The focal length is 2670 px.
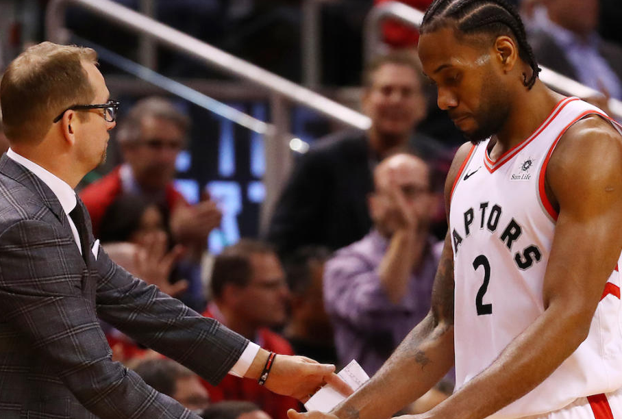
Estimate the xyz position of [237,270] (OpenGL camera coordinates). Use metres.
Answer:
(-0.37, -0.30, -13.38)

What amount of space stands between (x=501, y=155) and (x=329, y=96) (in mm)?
10882

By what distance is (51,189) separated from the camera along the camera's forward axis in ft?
23.6

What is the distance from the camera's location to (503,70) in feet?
24.6

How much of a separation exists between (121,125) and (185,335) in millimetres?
7060

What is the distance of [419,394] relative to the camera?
8169 mm

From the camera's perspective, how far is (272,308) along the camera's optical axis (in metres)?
13.4

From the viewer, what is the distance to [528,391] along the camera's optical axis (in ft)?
23.1

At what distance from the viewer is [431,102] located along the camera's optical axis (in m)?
16.7

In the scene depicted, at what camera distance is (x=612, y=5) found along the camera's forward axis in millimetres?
21708

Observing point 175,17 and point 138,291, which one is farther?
point 175,17

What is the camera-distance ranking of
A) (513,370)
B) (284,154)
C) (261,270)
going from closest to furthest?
1. (513,370)
2. (261,270)
3. (284,154)

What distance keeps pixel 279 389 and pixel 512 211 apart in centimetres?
146

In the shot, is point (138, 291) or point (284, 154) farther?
point (284, 154)

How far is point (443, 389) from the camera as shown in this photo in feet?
40.2

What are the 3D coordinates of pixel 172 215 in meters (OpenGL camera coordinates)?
(-0.76, -0.03, -14.57)

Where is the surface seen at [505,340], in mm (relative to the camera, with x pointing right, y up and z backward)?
(539, -363, -7396)

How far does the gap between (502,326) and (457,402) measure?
1.45 ft

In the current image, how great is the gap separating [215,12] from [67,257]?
38.4 feet

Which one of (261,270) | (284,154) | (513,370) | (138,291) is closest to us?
(513,370)

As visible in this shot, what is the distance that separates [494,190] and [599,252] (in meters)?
0.58

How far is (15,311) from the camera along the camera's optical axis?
6938 mm
